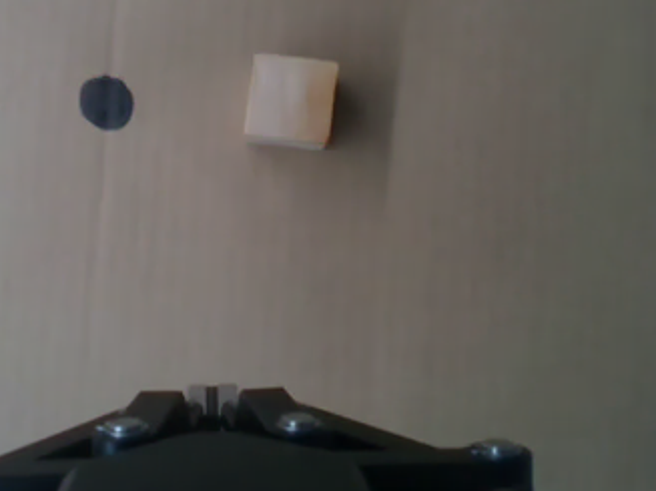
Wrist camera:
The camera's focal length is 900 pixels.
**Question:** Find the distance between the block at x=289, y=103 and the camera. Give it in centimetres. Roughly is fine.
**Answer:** 32

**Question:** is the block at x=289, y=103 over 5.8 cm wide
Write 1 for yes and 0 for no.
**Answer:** 0

